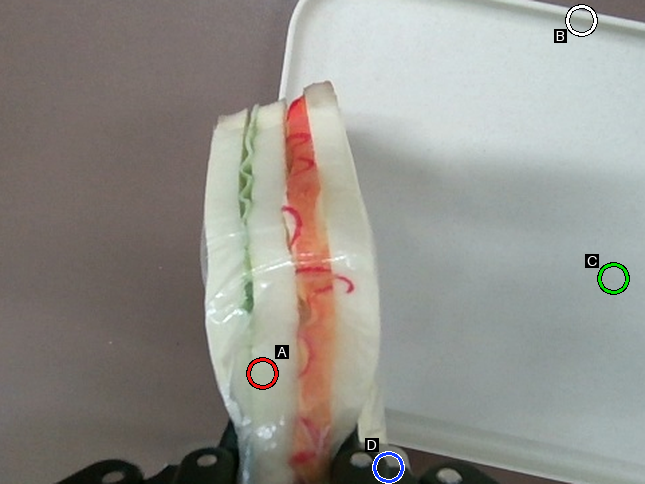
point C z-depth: 28.9 cm
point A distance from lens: 12.8 cm
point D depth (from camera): 11.4 cm
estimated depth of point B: 24.9 cm
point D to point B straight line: 23.6 cm
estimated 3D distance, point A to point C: 24.2 cm
